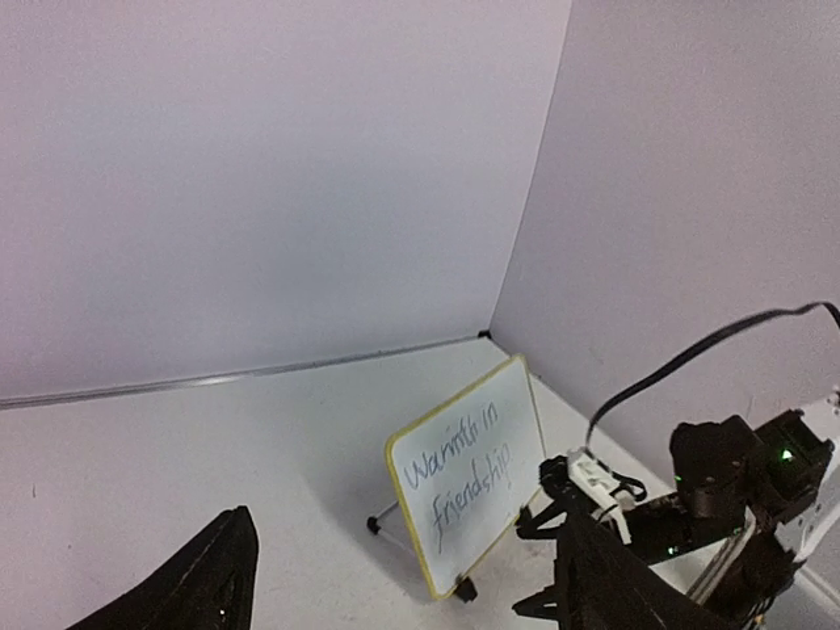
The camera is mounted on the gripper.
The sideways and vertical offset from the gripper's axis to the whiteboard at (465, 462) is 6.3 cm to the right and 28.2 cm down.
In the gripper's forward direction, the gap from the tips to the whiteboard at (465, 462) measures 30.1 cm.
